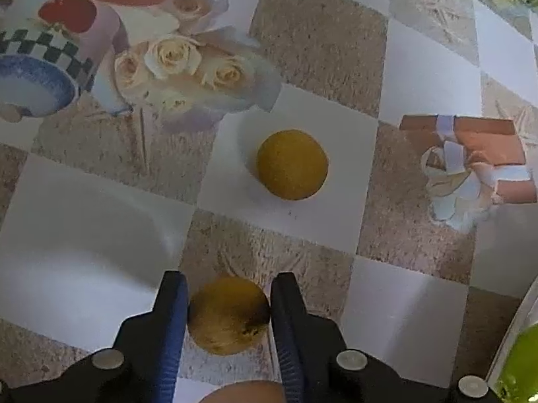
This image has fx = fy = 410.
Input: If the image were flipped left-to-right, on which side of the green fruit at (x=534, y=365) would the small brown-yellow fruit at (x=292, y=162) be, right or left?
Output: Right.
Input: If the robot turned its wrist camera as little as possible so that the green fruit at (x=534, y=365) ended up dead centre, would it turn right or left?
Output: Right.
